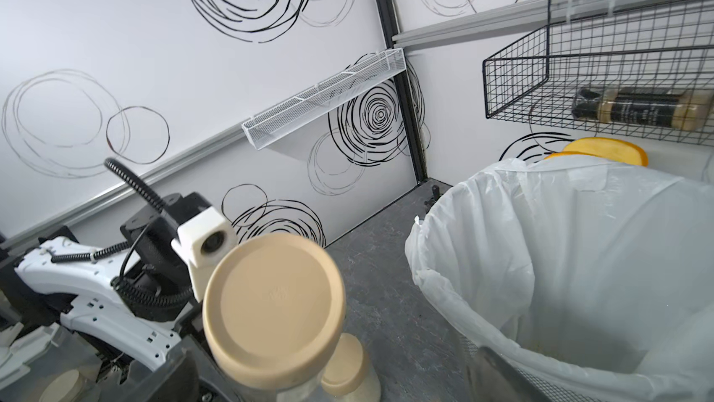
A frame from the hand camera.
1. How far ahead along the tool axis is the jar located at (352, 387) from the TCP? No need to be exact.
7 in
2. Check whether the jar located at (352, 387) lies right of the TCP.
yes
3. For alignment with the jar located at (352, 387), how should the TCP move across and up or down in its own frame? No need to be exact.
1 in to the right, then 12 in down
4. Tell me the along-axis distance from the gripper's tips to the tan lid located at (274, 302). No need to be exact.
2 in
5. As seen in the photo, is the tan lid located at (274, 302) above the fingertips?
yes
